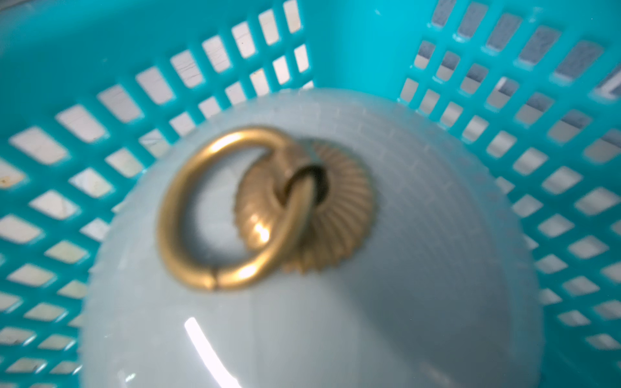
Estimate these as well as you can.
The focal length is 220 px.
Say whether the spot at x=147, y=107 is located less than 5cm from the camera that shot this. no
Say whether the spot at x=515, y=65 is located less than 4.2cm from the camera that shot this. no
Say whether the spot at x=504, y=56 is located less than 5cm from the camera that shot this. no
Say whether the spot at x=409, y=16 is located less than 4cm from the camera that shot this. no
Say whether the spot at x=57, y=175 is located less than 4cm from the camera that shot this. no
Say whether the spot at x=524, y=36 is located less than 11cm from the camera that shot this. yes
